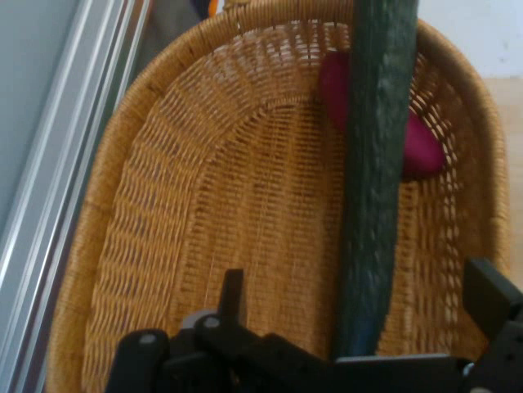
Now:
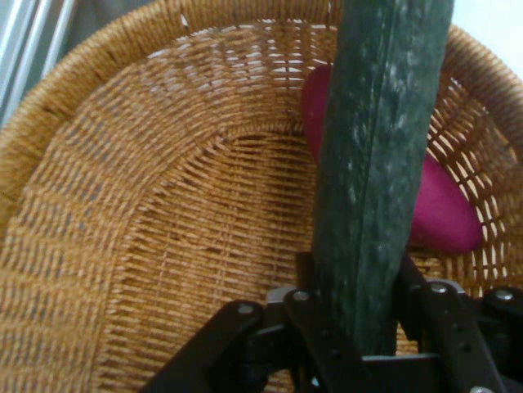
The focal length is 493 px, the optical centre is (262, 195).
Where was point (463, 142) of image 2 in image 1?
[432, 98]
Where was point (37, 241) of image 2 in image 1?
[140, 180]
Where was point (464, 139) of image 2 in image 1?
[432, 96]
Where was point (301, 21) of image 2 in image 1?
[317, 21]
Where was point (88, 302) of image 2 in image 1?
[173, 224]
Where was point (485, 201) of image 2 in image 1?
[448, 138]
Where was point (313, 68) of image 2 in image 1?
[327, 54]
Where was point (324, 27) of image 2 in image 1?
[333, 24]
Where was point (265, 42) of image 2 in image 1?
[293, 37]
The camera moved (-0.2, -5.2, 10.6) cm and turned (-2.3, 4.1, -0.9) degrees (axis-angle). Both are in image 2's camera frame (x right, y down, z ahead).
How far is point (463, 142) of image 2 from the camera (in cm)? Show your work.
In image 1: (432, 98)
Lens distortion: small
Without the rotation = (432, 98) rotated by (2.3, -4.1, 0.9) degrees = (396, 82)
Disparity in x = 396 − 463 = -67 px
Pixels from centre = 396 − 262 = 134 px
Depth = (focal length × move right − pixels from centre × move ahead) / disparity = (493 × (-0.2) − 134 × 10.6) / (-67) = (-98.6 − 1420.4) / (-67) = -1519 / (-67) = 22.7 cm
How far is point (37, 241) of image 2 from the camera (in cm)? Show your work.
In image 1: (140, 180)
Lens distortion: small
Without the rotation = (140, 180) rotated by (2.3, -4.1, 0.9) degrees = (102, 157)
Disparity in y = 157 − 241 = -84 px
Pixels from centre = 157 − 195 = -38 px
Depth = (focal length × move down − pixels from centre × move ahead) / disparity = (493 × (-5.2) − (-38) × 10.6) / (-84) = (-2563.6 − (-402.8)) / (-84) = -2160.8 / (-84) = 25.7 cm
